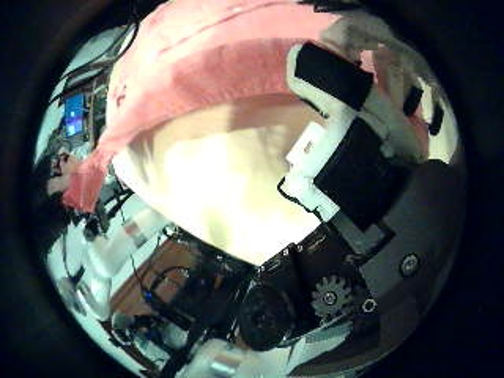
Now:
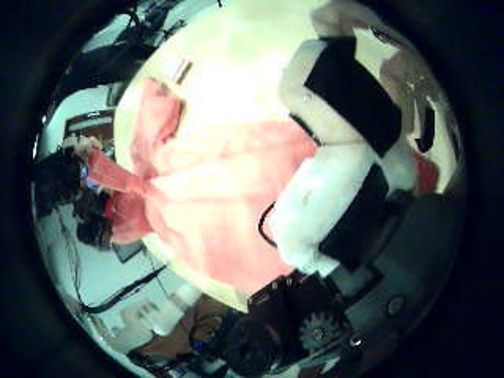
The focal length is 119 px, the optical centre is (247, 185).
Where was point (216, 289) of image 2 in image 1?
[179, 190]
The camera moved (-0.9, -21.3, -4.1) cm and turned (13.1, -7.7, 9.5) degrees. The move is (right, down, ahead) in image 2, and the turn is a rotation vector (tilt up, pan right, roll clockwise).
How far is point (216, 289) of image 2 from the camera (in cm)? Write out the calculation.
Same point in image 1: (179, 190)
Lens distortion: too large to triangulate
Depth ~ 26.0 cm
